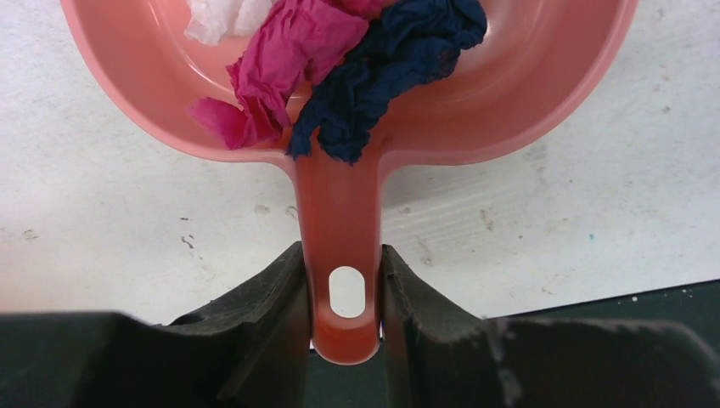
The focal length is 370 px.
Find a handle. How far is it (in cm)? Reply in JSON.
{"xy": [338, 189], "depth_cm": 11.1}
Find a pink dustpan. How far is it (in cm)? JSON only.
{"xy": [469, 118], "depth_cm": 11.9}
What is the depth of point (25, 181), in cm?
16.9
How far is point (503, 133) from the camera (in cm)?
10.4
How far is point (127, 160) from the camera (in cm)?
16.1
